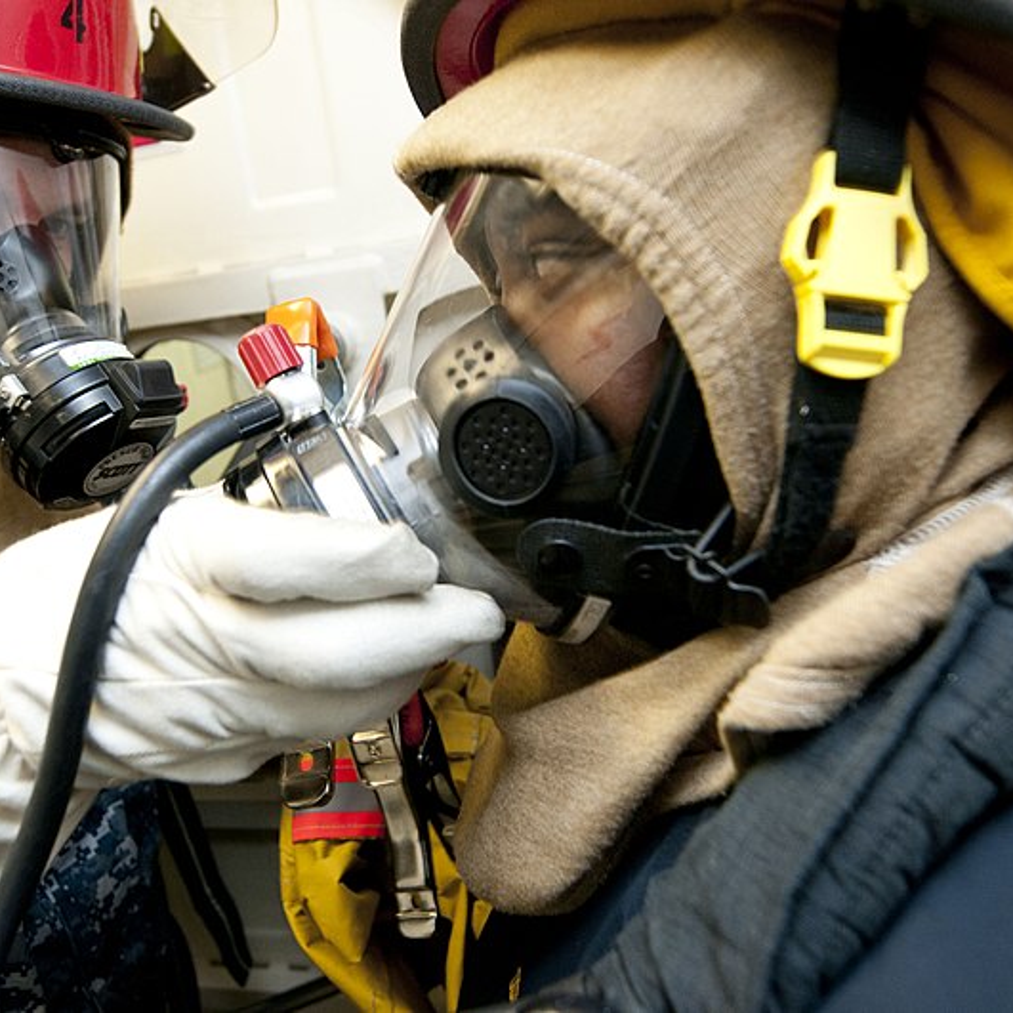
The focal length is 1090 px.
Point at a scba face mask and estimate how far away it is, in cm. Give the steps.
Location: (523, 420)
Opposite edges: (413, 271), (672, 626)
Apparent size = √((672 - 413)² + (626 - 271)²) = 439 px
Real size ≈ 14.7 cm
Distance = focal length · real size / apparent size = 1090 · 14.7 / 439 = 36.5 cm
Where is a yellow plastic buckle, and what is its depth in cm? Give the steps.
Location: (853, 273)
Opposite edges: (834, 151), (849, 378)
Apparent size = √((849 - 834)² + (378 - 151)²) = 227 px
Real size ≈ 6.5 cm
Distance = focal length · real size / apparent size = 1090 · 6.5 / 227 = 31.2 cm
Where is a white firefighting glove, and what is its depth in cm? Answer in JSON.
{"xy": [227, 638], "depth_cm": 34.5}
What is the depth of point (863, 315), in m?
0.309
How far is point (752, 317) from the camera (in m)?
0.321
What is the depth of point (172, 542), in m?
0.356
